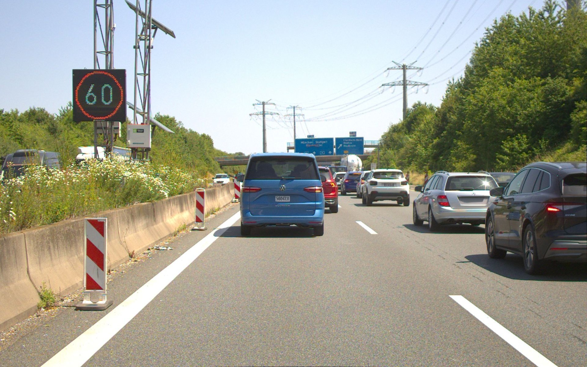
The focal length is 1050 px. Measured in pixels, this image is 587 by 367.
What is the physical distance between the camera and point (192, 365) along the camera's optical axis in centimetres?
804

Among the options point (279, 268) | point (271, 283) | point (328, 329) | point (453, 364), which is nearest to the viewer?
point (453, 364)

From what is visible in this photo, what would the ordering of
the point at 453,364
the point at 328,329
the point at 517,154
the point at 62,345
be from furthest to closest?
the point at 517,154 > the point at 328,329 > the point at 62,345 > the point at 453,364

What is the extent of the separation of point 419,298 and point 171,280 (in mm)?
3533

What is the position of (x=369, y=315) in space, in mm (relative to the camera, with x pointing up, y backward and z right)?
(-1383, -10769, 800)

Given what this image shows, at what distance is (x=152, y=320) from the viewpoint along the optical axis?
34.2 feet

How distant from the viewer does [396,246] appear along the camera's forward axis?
2015cm

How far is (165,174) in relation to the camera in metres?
25.9

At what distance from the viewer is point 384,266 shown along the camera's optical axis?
16120 millimetres

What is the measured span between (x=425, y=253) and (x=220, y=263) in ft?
13.0

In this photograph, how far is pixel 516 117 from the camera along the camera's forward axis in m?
77.6

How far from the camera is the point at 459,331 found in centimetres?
979

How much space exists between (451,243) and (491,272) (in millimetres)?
5480

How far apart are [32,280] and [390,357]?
14.4 ft

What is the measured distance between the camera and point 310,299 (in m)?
12.1

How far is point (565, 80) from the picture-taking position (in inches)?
2963

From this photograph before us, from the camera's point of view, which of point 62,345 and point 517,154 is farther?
point 517,154

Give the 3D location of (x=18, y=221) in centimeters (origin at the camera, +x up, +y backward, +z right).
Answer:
(-49, -1240, -323)

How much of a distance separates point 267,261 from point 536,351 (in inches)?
338

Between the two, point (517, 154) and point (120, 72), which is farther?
point (517, 154)

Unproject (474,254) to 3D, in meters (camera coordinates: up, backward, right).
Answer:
(-1.30, -18.36, 3.21)

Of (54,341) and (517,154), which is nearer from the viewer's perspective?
(54,341)

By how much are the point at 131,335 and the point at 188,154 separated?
2420 centimetres
